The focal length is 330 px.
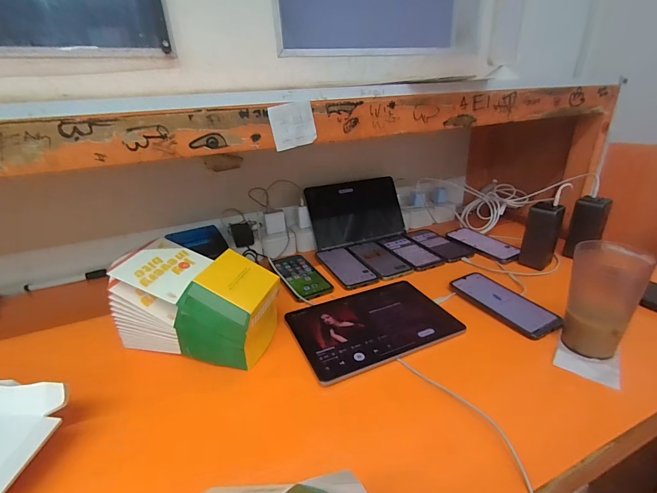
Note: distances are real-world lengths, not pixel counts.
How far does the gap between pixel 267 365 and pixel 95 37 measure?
64.8cm

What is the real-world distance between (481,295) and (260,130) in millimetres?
453

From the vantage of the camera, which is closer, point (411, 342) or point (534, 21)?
point (411, 342)

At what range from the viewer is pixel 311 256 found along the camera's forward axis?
0.757 meters

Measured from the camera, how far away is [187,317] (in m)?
0.444

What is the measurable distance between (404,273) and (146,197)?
2.033 ft

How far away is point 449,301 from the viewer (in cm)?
58.8

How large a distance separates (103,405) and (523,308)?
0.623m

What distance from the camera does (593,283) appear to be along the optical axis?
1.424 feet

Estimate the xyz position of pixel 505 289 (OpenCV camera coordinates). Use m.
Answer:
(0.314, 0.076, 0.583)

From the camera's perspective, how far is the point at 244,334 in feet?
1.415

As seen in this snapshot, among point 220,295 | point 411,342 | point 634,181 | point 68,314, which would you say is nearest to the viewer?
point 220,295

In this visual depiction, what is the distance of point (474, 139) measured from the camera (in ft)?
3.212

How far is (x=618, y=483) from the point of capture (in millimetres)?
789

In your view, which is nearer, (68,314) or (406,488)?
(406,488)

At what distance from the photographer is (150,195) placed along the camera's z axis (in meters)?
0.779

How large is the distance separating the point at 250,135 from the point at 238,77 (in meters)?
0.352

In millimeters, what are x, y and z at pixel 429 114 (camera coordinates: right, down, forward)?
(160, -208, 518)

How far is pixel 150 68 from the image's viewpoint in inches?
25.13

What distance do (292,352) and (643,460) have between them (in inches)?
33.19

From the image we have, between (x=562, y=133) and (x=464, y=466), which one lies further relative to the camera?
(x=562, y=133)

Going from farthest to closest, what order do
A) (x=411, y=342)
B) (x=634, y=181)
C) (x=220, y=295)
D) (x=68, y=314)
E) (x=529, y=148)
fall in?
(x=634, y=181) > (x=529, y=148) > (x=68, y=314) > (x=411, y=342) > (x=220, y=295)

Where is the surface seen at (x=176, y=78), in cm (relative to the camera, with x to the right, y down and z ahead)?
(-30.3, -33.7, 65.6)
